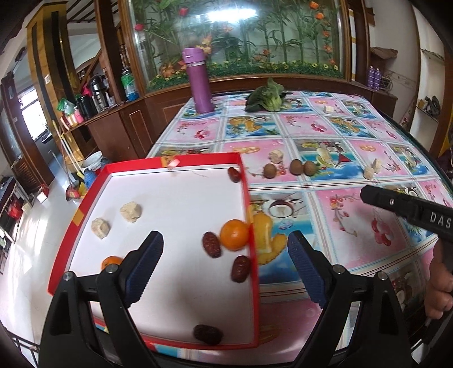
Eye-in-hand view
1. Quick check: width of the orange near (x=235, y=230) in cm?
3.0
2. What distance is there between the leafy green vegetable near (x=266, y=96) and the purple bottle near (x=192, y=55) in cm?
24.8
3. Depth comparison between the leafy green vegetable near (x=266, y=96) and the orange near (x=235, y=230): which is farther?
leafy green vegetable
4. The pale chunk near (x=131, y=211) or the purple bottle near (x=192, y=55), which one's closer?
pale chunk
